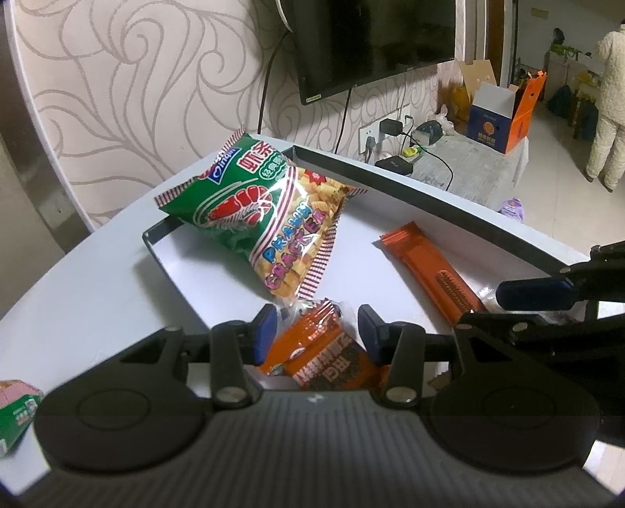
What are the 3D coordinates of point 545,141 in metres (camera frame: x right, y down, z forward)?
(2.363, -1.025, 2.174)

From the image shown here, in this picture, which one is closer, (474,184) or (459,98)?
(474,184)

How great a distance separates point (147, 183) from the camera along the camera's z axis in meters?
0.437

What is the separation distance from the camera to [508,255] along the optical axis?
17.1 centimetres

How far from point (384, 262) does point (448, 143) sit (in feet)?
3.605

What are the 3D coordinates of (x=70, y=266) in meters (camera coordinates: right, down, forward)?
(-0.283, 0.030, 0.243)

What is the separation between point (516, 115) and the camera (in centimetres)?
91.8

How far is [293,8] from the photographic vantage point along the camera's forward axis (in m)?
0.393

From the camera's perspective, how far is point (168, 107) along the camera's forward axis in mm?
405

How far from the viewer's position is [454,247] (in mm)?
204

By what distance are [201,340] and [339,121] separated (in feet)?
2.462

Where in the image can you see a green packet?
(15,414)

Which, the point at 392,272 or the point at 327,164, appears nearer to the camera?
the point at 392,272

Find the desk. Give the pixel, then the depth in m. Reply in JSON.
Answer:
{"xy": [97, 273], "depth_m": 0.232}

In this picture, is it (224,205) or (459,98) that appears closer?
(224,205)

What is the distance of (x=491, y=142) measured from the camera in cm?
105.0

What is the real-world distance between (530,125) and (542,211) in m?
1.773

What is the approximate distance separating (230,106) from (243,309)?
44.2 centimetres

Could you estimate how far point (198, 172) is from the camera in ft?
1.156

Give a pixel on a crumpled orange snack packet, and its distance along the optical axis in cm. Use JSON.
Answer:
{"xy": [324, 351], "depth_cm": 14.4}
